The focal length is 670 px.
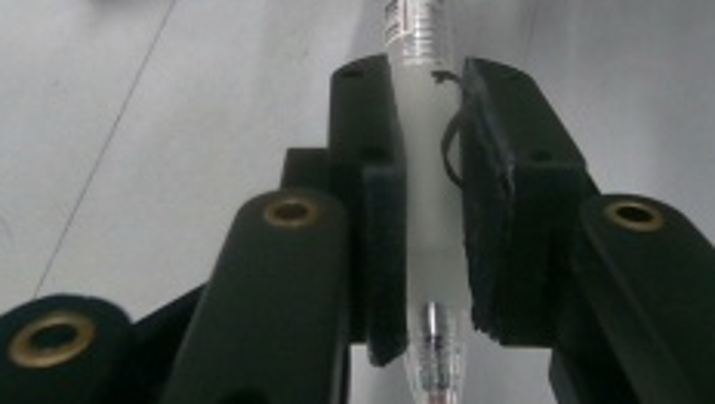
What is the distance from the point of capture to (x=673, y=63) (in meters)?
0.177

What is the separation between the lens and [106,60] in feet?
0.541

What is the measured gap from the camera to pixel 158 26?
0.556ft

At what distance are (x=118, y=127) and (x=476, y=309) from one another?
10.3 cm

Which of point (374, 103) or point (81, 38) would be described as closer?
point (374, 103)

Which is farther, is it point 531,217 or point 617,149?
point 617,149

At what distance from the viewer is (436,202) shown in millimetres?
98

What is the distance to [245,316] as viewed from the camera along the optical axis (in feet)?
0.213

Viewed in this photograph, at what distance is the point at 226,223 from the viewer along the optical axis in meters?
0.153

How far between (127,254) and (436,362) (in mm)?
83

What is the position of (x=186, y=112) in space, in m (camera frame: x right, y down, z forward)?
(-0.041, -0.022, 0.162)

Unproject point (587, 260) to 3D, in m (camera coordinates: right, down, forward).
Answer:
(0.026, 0.007, 0.076)

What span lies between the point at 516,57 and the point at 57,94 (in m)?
0.115

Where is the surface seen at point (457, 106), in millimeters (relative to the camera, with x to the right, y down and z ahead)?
(15, -15, 101)

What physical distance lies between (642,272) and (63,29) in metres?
0.151

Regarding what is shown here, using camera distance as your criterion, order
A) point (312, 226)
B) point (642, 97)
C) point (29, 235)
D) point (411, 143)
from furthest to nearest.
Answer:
1. point (642, 97)
2. point (29, 235)
3. point (411, 143)
4. point (312, 226)

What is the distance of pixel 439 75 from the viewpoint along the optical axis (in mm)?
100

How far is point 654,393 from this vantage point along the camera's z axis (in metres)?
0.060

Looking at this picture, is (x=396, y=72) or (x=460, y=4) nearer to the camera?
(x=396, y=72)

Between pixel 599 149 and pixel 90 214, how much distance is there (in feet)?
0.403

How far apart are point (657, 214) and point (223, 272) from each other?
0.167 feet

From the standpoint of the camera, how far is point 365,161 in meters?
0.085

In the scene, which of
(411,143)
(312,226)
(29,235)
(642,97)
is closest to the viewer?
(312,226)
